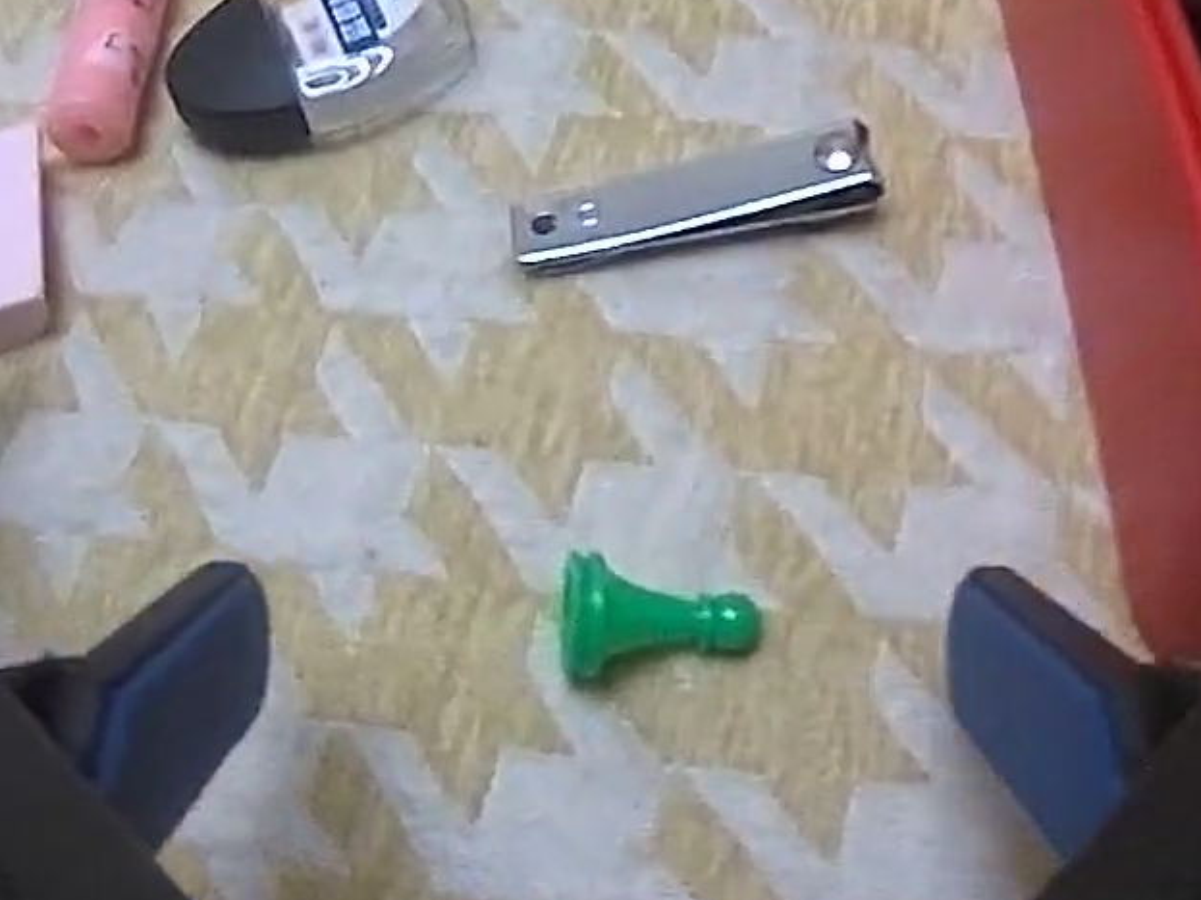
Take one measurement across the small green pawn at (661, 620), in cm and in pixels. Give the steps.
Real span ~ 2.7 cm
Opposite edges: (558, 620), (766, 620)
Span in pixels = 766 - 558 = 208 px
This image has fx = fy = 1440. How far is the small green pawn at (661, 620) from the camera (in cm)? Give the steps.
Depth = focal length * real span / span in pixels = 1440 * 2.7 / 208 = 18.7 cm
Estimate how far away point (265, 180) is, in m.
0.242
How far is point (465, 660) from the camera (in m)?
0.185
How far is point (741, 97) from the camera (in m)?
0.244
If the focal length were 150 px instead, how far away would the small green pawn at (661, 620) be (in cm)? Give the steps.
Depth = focal length * real span / span in pixels = 150 * 2.7 / 208 = 1.9 cm
